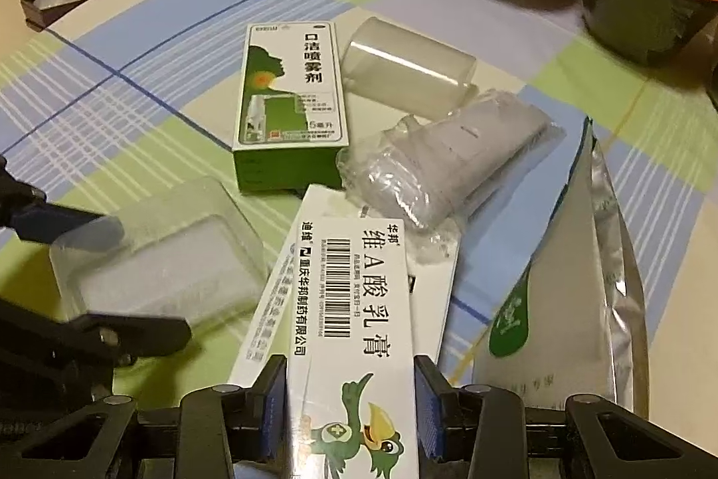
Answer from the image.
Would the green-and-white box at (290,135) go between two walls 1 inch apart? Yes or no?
No.
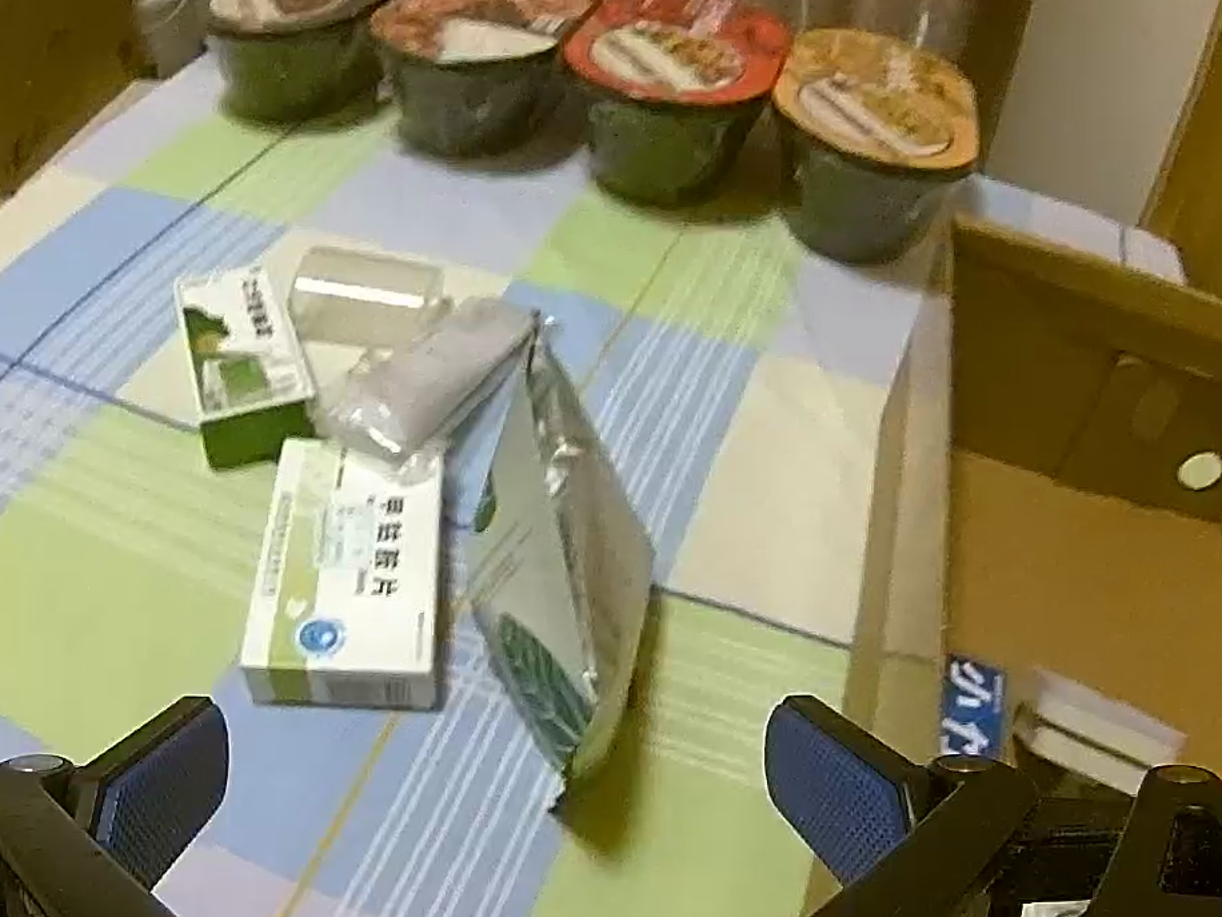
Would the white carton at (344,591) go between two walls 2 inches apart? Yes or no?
No.
